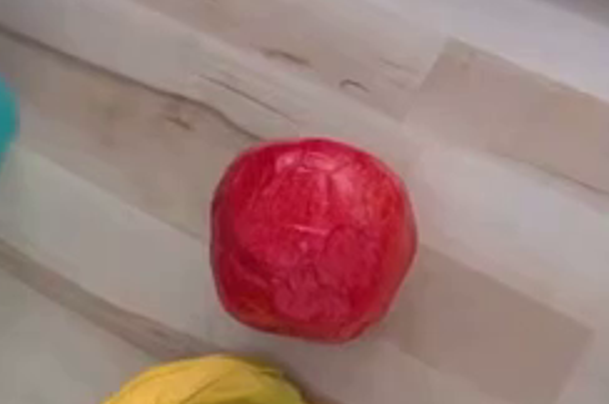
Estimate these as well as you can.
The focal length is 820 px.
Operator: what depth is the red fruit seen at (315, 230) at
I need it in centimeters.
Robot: ~27.6 centimeters
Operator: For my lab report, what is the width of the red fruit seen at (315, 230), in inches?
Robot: ~2.8 inches
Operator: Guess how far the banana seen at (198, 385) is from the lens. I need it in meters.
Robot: ~0.323 meters
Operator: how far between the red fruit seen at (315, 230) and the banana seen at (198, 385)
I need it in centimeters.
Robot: ~8.5 centimeters
